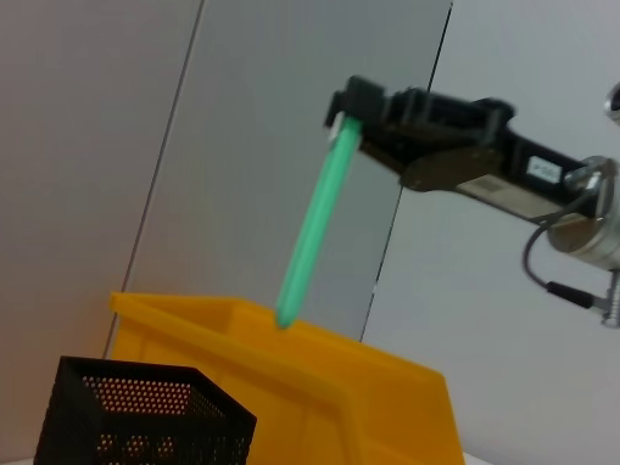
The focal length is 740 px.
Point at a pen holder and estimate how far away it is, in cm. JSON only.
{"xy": [145, 431], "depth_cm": 30.4}
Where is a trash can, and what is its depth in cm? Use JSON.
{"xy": [346, 390], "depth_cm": 39.2}
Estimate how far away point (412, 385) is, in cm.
50.4
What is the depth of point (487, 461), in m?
0.79
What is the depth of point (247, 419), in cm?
33.3
